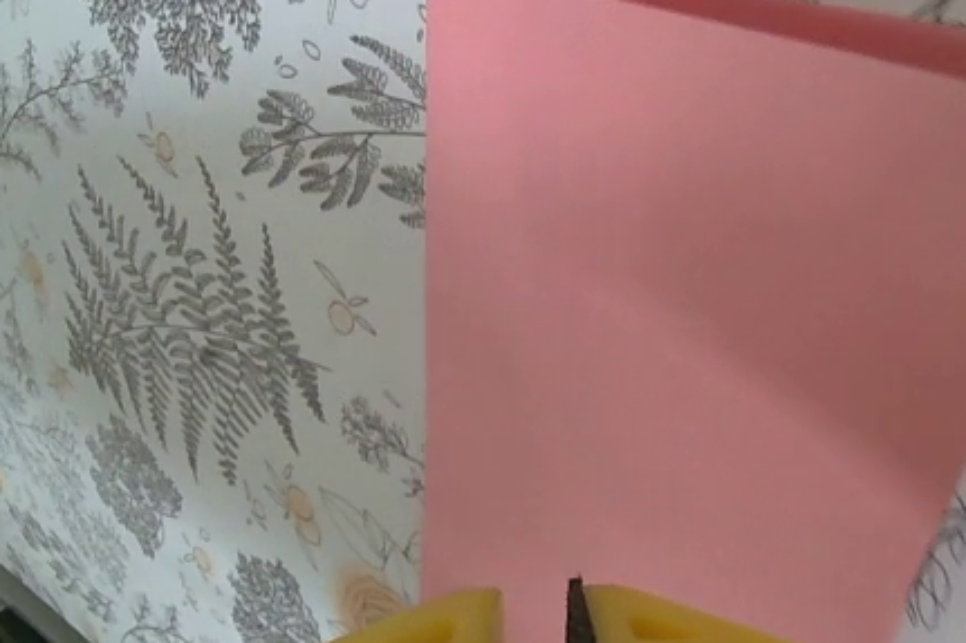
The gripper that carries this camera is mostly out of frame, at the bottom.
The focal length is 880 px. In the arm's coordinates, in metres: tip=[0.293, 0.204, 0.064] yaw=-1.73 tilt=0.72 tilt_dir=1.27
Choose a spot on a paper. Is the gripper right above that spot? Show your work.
Paper: at (727, 314)
Spot straight below the gripper: (749, 452)
Error right in the picture ≈ -0.004 m
Error up in the picture ≈ 0.021 m
Picture right, in the arm's axes = (cos(yaw), sin(yaw)) = (cos(-1.73), sin(-1.73)) = (-0.159, -0.987)
Picture up, in the arm's axes = (-sin(yaw), cos(yaw)) = (0.987, -0.159)
Move = error right · picture right + error up · picture up = -0.004 · (-0.159, -0.987) + 0.021 · (0.987, -0.159) = (0.021, 0.001) m
Goal = tip + move = (0.293, 0.204) + (0.021, 0.001) = (0.314, 0.205) m
Distance to move = √(0.021² + 0.001²) = 0.021 m
Lined up (within 0.02 m)? 0.021 ≥ 0.02, so no
